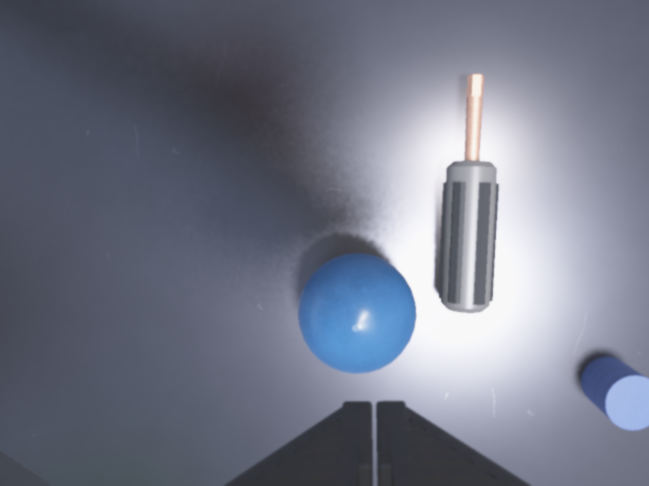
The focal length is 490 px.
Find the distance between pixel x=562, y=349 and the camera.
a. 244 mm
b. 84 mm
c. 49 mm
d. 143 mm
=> a.
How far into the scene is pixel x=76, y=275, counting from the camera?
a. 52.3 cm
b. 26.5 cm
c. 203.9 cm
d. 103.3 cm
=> b.
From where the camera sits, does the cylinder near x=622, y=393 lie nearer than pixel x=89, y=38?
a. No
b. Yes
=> b.
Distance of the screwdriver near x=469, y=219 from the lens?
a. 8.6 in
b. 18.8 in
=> a.
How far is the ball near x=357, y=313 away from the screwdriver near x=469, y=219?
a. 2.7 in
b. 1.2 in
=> a.
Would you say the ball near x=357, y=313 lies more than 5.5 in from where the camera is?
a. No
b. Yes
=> b.
